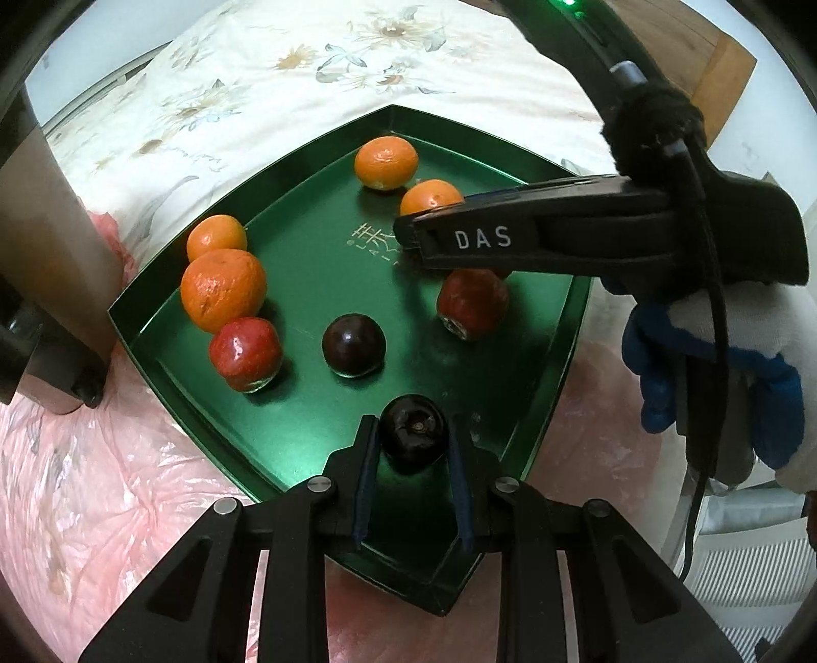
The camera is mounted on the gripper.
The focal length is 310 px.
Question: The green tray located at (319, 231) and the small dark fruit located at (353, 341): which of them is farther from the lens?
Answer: Probably the green tray.

